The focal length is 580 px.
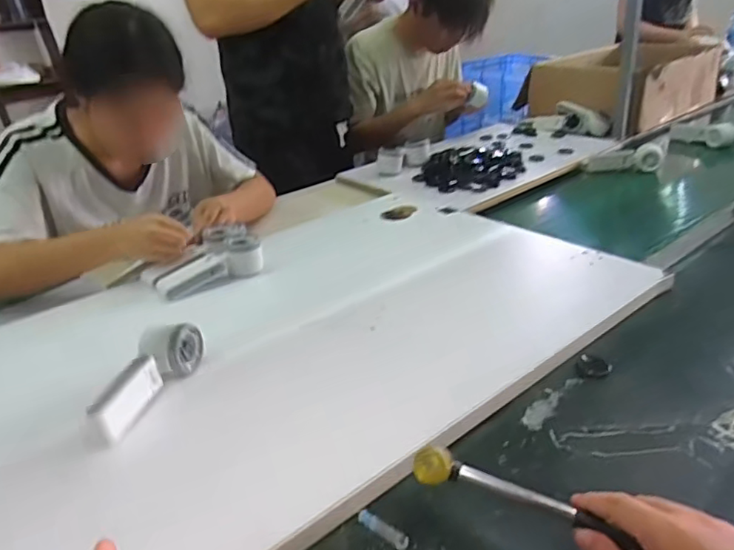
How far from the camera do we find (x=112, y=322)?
0.794 m

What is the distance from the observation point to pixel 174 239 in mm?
899

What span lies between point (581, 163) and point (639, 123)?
272 millimetres

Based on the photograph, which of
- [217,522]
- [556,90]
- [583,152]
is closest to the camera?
[217,522]

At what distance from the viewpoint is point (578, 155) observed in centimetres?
133.1

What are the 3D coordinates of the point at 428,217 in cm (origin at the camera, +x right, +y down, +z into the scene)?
(11.5, -10.6, 107.6)

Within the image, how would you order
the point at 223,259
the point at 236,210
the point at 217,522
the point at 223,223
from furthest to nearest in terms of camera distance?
the point at 236,210
the point at 223,223
the point at 223,259
the point at 217,522

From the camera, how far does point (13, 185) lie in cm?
95.3

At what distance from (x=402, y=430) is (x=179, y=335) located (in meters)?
0.290

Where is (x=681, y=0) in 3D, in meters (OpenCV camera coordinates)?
(1.114, -0.975, 2.045)

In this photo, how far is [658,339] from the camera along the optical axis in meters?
0.703

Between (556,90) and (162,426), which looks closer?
(162,426)

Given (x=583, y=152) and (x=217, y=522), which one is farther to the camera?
(x=583, y=152)

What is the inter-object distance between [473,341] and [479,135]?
0.965 m

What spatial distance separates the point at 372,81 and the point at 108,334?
107.7cm

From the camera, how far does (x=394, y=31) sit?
1565 millimetres

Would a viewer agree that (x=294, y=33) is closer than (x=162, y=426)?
No

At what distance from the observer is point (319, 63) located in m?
1.351

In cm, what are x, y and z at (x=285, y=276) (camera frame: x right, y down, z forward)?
(-12.6, 0.3, 91.0)

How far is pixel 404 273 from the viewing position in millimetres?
931

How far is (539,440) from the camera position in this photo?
58.3cm

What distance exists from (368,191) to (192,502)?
804 mm

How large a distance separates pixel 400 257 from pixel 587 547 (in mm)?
597
